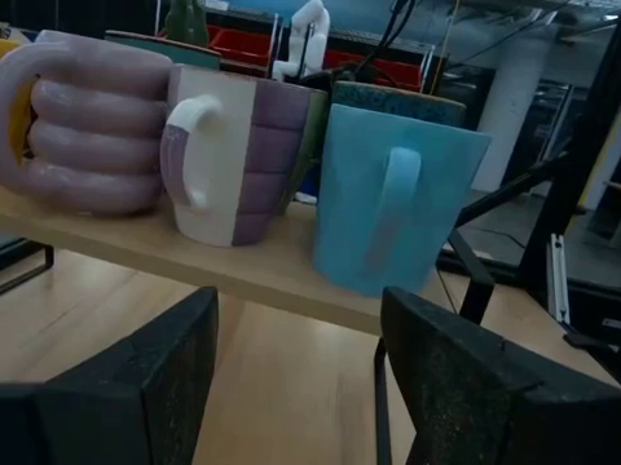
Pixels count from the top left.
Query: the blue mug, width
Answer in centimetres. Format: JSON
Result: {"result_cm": 7.5}
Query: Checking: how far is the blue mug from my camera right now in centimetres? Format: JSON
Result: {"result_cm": 18.7}
